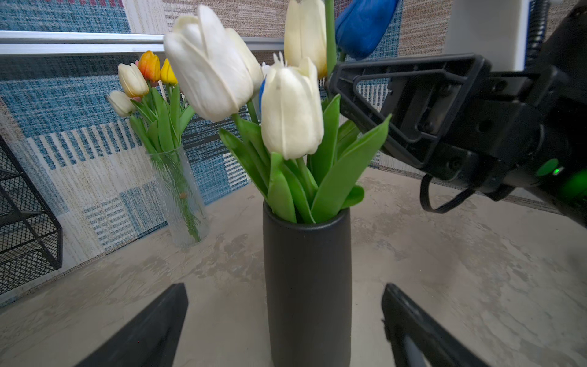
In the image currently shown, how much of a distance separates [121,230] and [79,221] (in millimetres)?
78

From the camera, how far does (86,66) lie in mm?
391

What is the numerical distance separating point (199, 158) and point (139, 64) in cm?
27.7

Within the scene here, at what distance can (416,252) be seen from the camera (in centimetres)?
38.2

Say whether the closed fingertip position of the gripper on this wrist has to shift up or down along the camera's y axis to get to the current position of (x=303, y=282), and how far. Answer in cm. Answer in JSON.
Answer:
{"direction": "down", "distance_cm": 2.5}

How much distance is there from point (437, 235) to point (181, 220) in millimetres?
522

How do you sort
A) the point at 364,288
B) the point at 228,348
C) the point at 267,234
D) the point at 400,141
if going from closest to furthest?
the point at 400,141, the point at 267,234, the point at 228,348, the point at 364,288

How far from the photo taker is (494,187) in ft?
0.391

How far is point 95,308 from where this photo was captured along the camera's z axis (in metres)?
0.344

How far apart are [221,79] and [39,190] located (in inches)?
20.70

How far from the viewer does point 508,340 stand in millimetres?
254

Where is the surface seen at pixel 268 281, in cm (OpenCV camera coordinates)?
(-1.2, 8.7, 18.3)

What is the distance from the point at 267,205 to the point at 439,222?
1.503 feet

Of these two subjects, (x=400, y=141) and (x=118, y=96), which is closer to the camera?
(x=400, y=141)

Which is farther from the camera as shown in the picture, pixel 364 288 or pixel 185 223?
pixel 185 223

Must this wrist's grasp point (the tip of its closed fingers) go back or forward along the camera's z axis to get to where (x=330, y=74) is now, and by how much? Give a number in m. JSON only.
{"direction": "forward", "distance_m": 0.030}

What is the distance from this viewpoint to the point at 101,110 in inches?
16.72

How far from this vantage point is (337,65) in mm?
119

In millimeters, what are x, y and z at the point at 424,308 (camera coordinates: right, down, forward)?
(205, 176, 295)

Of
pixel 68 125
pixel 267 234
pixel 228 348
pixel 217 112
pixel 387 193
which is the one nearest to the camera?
pixel 217 112

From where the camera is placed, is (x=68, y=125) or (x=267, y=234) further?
(x=68, y=125)

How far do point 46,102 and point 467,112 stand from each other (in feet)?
1.959

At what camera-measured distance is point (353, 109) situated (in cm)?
12.7

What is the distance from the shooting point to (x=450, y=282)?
0.325 m

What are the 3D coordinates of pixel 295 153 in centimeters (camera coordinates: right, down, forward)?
(0.6, -1.1, 10.4)

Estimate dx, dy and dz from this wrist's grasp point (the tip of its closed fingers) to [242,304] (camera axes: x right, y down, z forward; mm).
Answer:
(-63, 138, 233)

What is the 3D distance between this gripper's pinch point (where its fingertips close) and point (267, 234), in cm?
7.1
